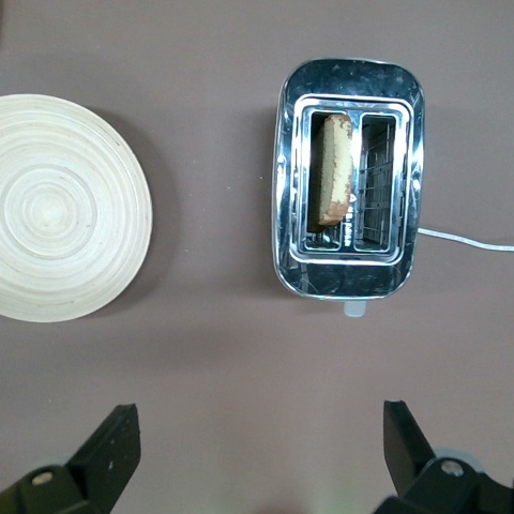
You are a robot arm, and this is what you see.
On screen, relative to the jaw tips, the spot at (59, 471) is lower.
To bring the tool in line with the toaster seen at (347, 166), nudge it right.
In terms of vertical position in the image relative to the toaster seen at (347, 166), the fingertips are further down.
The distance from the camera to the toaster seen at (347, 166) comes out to 38.3 cm.
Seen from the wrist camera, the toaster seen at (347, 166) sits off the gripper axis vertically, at 11.9 cm up.
